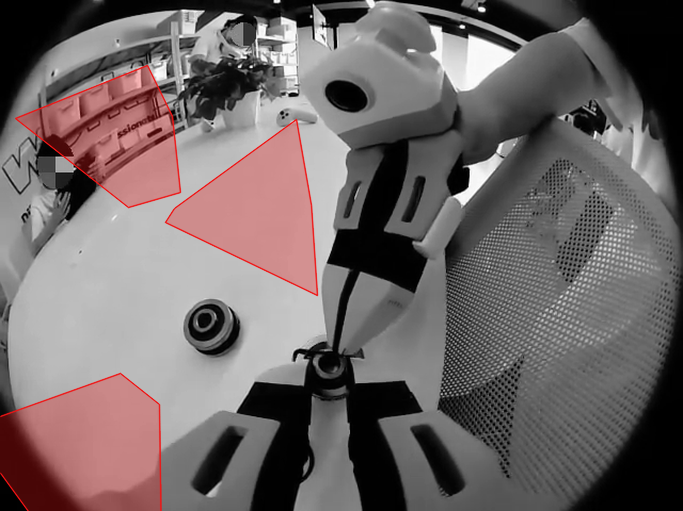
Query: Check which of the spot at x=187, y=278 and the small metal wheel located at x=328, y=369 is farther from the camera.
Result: the spot at x=187, y=278
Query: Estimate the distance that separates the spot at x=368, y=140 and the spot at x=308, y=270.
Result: ~4.6 inches
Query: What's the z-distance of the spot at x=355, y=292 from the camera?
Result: ~4.3 inches
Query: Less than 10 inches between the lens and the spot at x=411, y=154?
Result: yep
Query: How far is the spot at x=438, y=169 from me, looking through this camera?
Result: ~3.7 inches
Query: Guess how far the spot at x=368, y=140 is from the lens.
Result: ~5.0 inches
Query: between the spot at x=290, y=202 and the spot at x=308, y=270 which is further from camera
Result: the spot at x=290, y=202
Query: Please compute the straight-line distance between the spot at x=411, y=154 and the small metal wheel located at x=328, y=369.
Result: ~5.1 inches
